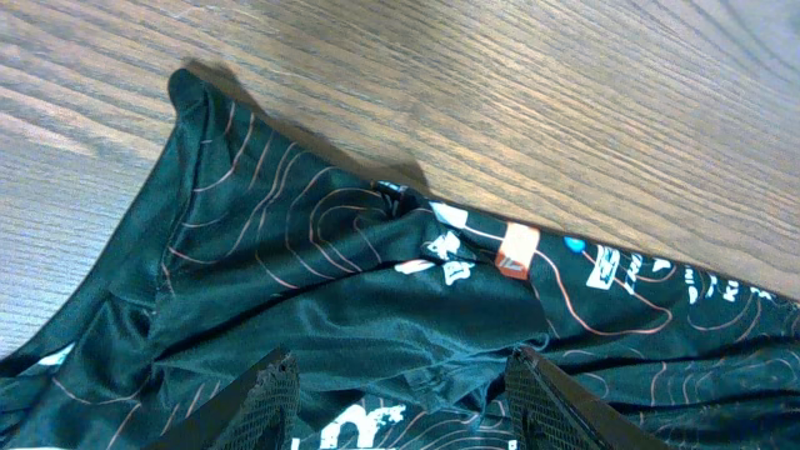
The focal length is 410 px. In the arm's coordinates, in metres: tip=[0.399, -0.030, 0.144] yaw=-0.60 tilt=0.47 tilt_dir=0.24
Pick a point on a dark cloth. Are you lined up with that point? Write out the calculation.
Dark cloth: pixel (270, 254)
Spot straight below the gripper: (325, 263)
Gap right in the picture ~ -0.029 m
Gap up in the picture ~ 0.005 m
Picture right, in the arm's axes = (cos(yaw), sin(yaw)) = (cos(-0.60), sin(-0.60)) = (0.825, -0.565)
Picture up, in the arm's axes = (-sin(yaw), cos(yaw)) = (0.565, 0.825)
Move = gap right * picture right + gap up * picture up = -0.029 * (0.825, -0.565) + 0.005 * (0.565, 0.825) = (-0.021, 0.021) m
Target = tip + move = (0.399, -0.030) + (-0.021, 0.021) = (0.378, -0.009) m
Distance to move = sqrt((-0.021)**2 + 0.021**2) = 0.030 m
Lined up (within 0.02 m)? 0.030 >= 0.02, so no
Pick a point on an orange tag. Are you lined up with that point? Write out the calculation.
Orange tag: pixel (520, 241)
Spot straight below the gripper: (325, 263)
Gap right in the picture ~ 0.135 m
Gap up in the picture ~ 0.003 m
Picture right, in the arm's axes = (cos(yaw), sin(yaw)) = (cos(-0.60), sin(-0.60)) = (0.825, -0.565)
Picture up, in the arm's axes = (-sin(yaw), cos(yaw)) = (0.565, 0.825)
Move = gap right * picture right + gap up * picture up = 0.135 * (0.825, -0.565) + 0.003 * (0.565, 0.825) = (0.113, -0.074) m
Target = tip + move = (0.399, -0.030) + (0.113, -0.074) = (0.512, -0.104) m
Distance to move = sqrt(0.113**2 + (-0.074)**2) = 0.135 m
Lined up (within 0.02 m)? 0.135 >= 0.02, so no
